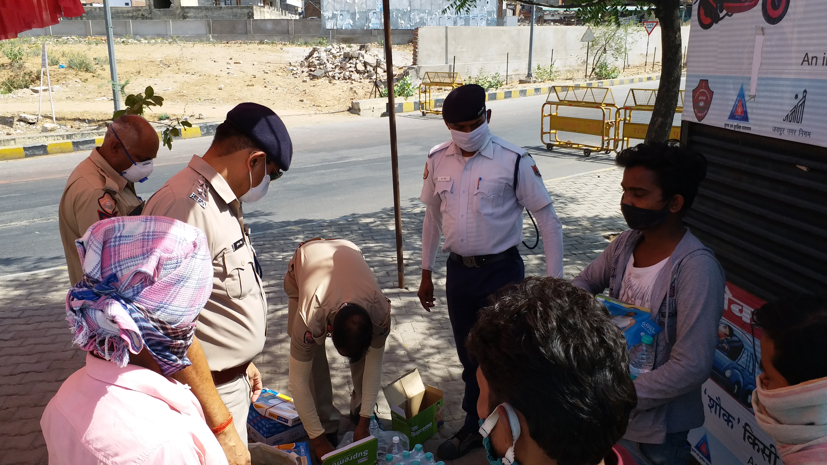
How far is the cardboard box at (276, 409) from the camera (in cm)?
359.6
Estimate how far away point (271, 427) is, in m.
3.480
